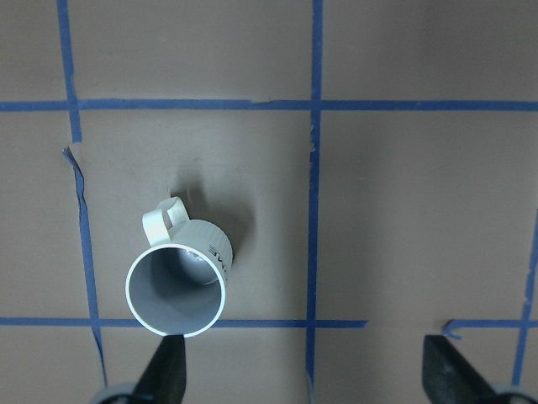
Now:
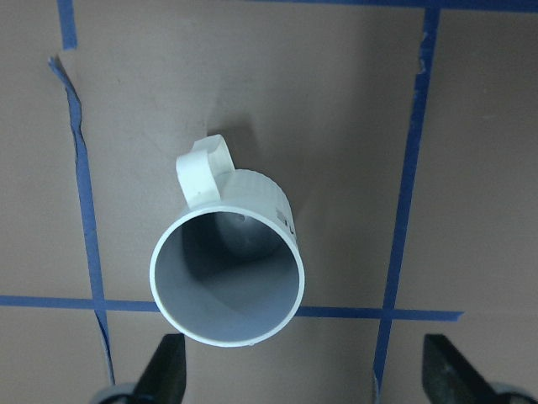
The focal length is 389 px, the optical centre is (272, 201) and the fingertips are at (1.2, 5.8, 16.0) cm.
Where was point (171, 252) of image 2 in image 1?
[144, 276]
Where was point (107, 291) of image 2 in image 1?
[101, 312]
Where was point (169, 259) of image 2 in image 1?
[140, 281]
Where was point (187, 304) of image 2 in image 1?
[157, 311]
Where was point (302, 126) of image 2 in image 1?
[235, 189]
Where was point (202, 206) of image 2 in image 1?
[158, 244]
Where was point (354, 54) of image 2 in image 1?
[267, 140]
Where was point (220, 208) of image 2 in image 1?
[172, 244]
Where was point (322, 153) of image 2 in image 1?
[251, 207]
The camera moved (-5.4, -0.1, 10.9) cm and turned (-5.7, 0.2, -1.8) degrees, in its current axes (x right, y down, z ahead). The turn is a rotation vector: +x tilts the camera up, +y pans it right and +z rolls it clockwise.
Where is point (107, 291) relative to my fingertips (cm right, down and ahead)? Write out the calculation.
Same point in image 1: (101, 312)
Lens distortion: small
With the camera's turn undone = (101, 312) rotated by (5.7, -0.2, 1.8) degrees = (100, 266)
Parallax in y = 266 - 291 = -25 px
Pixels from centre = 266 - 201 = 65 px
Depth = (focal length * move down - pixels from centre * move ahead) / parallax = (389 * (-0.1) - 65 * 10.9) / (-25) = (-38.9 - 708.5) / (-25) = -747.4 / (-25) = 29.9 cm
Right of the camera = (x - centre x) * depth / focal length = (107 - 272) * 29.9 / 389 = -12.7 cm
Down from the camera = (y - centre y) * depth / focal length = (291 - 201) * 29.9 / 389 = 6.9 cm
From the fingertips = (right, down, depth) - fingertips = (-12.7, 6.9, 29.9) - (1.2, 5.8, 16.0) = (-13.9, 1.1, 13.9) cm
Between the fingers? no
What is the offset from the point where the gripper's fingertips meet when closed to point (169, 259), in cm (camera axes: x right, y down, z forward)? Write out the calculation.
Same point in image 1: (140, 281)
Lens distortion: small
With the camera's turn undone = (140, 281) rotated by (5.7, -0.2, 1.8) degrees = (139, 237)
Parallax in x = 139 - 169 = -30 px
Pixels from centre = 139 - 272 = -133 px
Depth = (focal length * move right - pixels from centre * move ahead) / parallax = (389 * (-5.4) - (-133) * 10.9) / (-30) = (-2100.6 - (-1449.7)) / (-30) = -650.9 / (-30) = 21.7 cm
Right of the camera = (x - centre x) * depth / focal length = (169 - 272) * 21.7 / 389 = -5.7 cm
Down from the camera = (y - centre y) * depth / focal length = (259 - 201) * 21.7 / 389 = 3.2 cm
From the fingertips = (right, down, depth) - fingertips = (-5.7, 3.2, 21.7) - (1.2, 5.8, 16.0) = (-6.9, -2.6, 5.7) cm
Between the fingers? no
